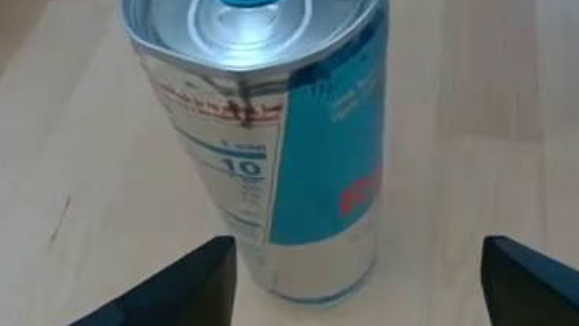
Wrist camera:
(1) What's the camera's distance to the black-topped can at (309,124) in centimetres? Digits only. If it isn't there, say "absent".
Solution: absent
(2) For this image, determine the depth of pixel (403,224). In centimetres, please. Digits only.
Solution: 21.3
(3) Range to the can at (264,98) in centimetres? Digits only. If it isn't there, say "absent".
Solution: 9.9
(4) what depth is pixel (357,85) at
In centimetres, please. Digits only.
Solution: 10.6
